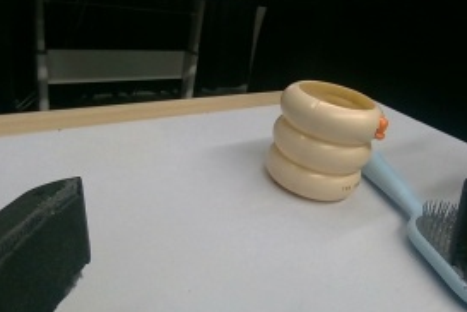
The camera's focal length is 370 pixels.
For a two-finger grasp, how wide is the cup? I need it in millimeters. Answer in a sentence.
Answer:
My estimate is 97 millimeters.
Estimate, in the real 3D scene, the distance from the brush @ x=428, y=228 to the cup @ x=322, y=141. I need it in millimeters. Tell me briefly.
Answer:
~125 millimeters
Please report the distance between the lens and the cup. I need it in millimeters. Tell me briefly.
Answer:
Approximately 345 millimeters.
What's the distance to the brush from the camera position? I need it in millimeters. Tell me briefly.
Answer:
Approximately 337 millimeters.
